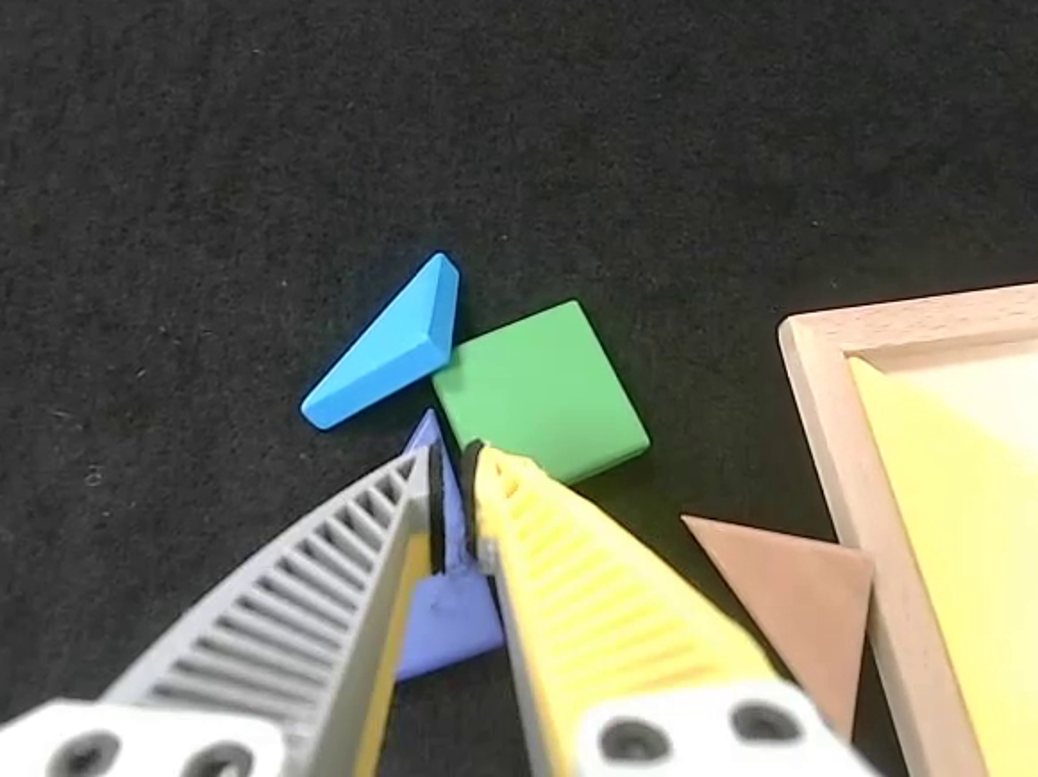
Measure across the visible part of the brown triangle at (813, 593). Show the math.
Physical size: about 2.5 cm
Opposite edges: (762, 630), (865, 557)
Apparent size = sqrt((865 - 762)^2 + (630 - 557)^2) = 126 px
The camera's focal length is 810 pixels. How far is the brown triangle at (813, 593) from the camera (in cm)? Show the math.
Distance = focal length * physical size / apparent size = 810 * 2.5 / 126 = 16.1 cm
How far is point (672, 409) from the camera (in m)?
0.176
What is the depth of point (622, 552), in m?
0.103
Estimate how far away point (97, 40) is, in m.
0.219
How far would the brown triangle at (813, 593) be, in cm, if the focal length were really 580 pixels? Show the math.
Distance = focal length * physical size / apparent size = 580 * 2.5 / 126 = 11.5 cm
